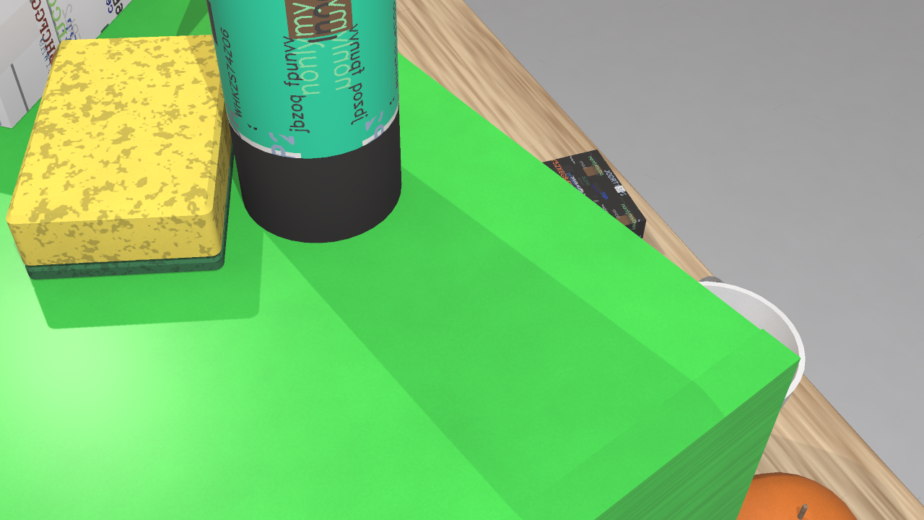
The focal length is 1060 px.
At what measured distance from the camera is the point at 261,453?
1.043ft

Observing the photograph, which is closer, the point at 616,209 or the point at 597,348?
the point at 597,348

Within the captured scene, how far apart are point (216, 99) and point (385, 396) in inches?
5.26

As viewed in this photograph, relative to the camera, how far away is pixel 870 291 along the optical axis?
1755 mm

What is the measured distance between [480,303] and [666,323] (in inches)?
2.49

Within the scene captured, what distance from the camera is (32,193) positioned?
0.35 m

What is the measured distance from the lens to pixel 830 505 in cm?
51.2

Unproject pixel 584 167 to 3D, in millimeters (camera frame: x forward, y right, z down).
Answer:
(751, 87, -66)

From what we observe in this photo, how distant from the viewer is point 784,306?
1728 mm

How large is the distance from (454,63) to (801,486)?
1.592 ft

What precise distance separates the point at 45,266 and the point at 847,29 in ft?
7.26

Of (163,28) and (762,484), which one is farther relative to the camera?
(762,484)

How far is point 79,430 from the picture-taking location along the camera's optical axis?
322 millimetres

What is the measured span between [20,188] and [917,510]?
49.9 cm

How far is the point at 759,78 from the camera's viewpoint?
2158mm

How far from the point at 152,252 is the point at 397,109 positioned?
0.10m

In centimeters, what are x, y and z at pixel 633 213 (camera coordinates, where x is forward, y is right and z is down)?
(71.9, 11.7, -3.2)

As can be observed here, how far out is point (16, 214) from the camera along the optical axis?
0.34m

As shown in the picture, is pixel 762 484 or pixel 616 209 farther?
pixel 616 209

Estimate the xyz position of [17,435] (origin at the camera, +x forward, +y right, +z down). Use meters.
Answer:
(0.321, -0.135, 0.053)

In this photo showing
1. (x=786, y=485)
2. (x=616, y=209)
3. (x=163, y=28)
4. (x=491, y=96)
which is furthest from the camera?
(x=491, y=96)

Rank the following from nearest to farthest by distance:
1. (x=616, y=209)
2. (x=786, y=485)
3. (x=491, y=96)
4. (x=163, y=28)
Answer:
(x=163, y=28) < (x=786, y=485) < (x=616, y=209) < (x=491, y=96)

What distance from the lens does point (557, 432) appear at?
32.5cm
